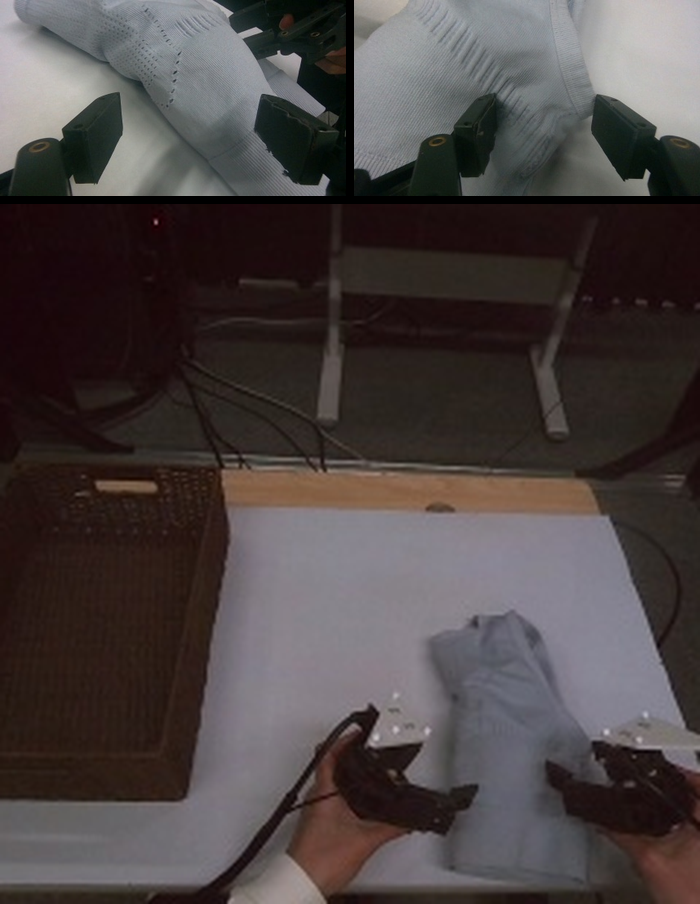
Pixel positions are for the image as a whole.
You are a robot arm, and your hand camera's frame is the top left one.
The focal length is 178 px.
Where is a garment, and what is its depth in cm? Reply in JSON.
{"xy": [204, 74], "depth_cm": 13.4}
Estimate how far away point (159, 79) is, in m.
0.140
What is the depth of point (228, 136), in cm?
13.1
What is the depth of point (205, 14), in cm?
14.5
